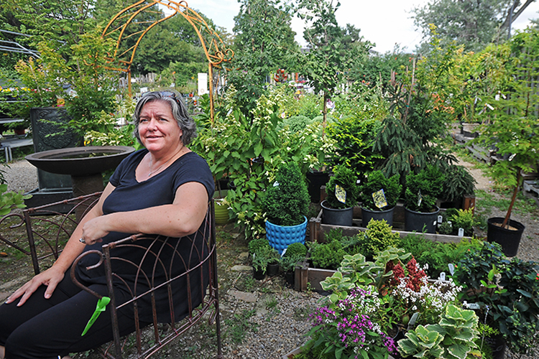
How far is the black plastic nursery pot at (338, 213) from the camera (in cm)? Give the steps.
Endpoints: (322, 212), (352, 212)
Actual size ≈ 29.9 cm
Apparent size = 352 − 322 = 30 px
Focal length ≈ 330 px
Depth = focal length × actual size / apparent size = 330 × 29.9 / 30 = 328.9 cm
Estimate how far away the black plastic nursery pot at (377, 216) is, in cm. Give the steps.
Endpoints: (362, 217), (393, 217)
Actual size ≈ 29.8 cm
Apparent size = 393 − 362 = 31 px
Depth = focal length × actual size / apparent size = 330 × 29.8 / 31 = 317.2 cm
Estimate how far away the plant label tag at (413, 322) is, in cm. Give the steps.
Endpoints: (416, 312), (409, 330)
Actual size ≈ 9.8 cm
Apparent size = √((416 − 409)² + (330 − 312)²) = 19 px
Depth = focal length × actual size / apparent size = 330 × 9.8 / 19 = 170.2 cm
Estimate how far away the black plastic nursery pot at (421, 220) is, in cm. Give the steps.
Endpoints: (404, 218), (437, 218)
Actual size ≈ 31.1 cm
Apparent size = 437 − 404 = 33 px
Depth = focal length × actual size / apparent size = 330 × 31.1 / 33 = 311.0 cm
